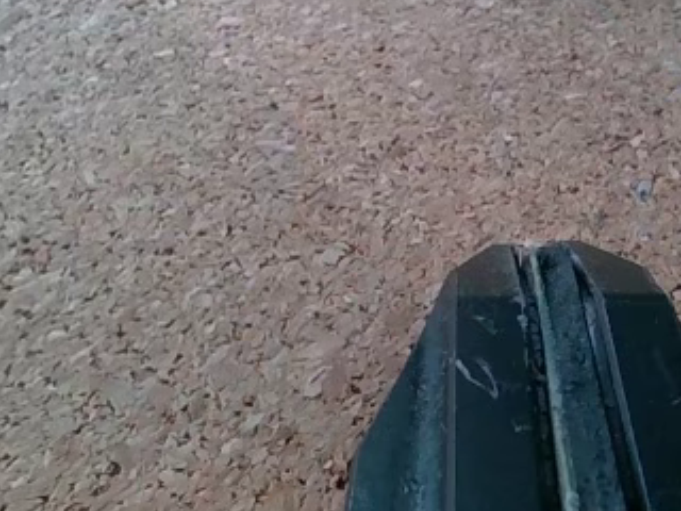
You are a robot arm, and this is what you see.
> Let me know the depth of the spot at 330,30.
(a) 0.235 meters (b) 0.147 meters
b
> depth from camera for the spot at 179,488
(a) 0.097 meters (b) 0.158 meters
a
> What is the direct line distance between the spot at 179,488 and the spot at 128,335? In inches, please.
0.9 inches
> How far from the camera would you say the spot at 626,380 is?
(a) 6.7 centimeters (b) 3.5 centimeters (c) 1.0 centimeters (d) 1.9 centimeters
a
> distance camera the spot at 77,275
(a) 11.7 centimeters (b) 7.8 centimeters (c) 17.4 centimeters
a
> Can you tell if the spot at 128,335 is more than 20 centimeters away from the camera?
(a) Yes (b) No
b
